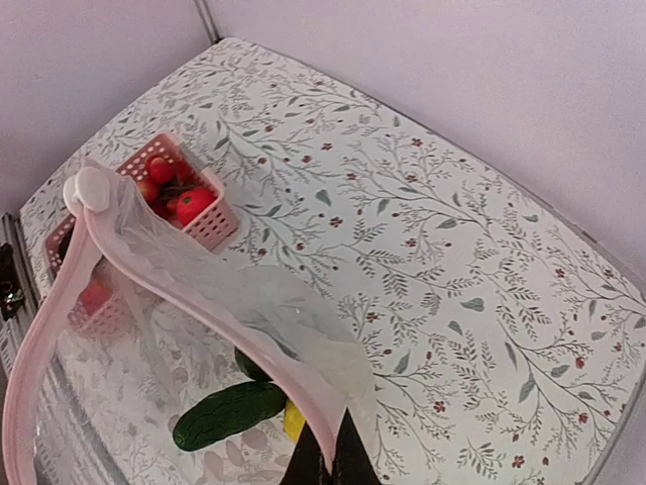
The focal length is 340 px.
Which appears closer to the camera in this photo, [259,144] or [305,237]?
[305,237]

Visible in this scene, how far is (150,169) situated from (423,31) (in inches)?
17.09

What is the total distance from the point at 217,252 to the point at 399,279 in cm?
25.6

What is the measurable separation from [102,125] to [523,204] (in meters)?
0.936

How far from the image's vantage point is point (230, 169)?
1.801ft

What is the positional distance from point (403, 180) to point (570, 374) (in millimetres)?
363

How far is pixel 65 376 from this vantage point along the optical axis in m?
0.413

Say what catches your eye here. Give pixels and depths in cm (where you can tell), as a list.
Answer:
- green cucumber (226, 414)
- white slider (88, 190)
- pink lattice basket (211, 226): 44.5 cm
- yellow lemon (296, 419)

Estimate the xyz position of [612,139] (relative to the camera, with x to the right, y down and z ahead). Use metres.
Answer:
(0.353, -0.123, 0.306)

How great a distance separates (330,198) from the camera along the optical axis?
497 millimetres

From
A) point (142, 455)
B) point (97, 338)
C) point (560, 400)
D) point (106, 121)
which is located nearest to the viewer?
point (560, 400)

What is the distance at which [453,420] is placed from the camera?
341mm

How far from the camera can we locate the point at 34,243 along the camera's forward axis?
54.8 centimetres

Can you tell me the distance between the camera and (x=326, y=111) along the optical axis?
22.92 inches

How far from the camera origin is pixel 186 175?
48.7 centimetres

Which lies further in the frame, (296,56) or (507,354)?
(296,56)

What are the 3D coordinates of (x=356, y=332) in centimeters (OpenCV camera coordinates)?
(3.9, 11.2, 40.5)

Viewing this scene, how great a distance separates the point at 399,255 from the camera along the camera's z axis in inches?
17.49
